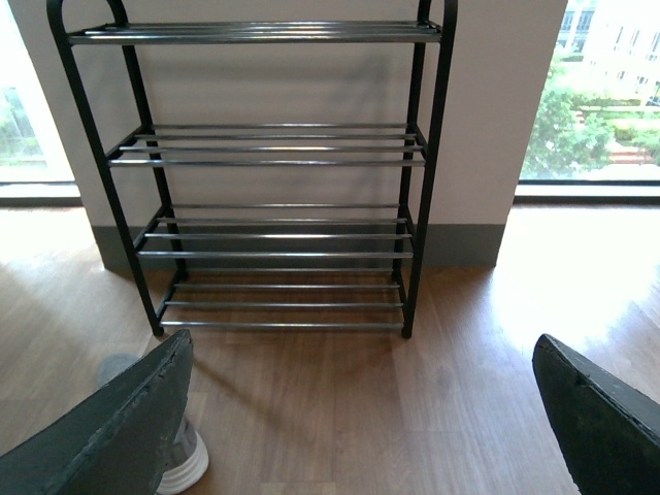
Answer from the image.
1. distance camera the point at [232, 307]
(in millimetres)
854 mm.
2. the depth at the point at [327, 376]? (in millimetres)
716 mm.
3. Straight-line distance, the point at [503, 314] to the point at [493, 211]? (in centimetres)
22.7 cm.
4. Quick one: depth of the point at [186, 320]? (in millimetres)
822 mm.
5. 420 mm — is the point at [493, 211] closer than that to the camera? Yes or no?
No.
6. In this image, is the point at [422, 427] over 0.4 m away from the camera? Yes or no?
Yes.
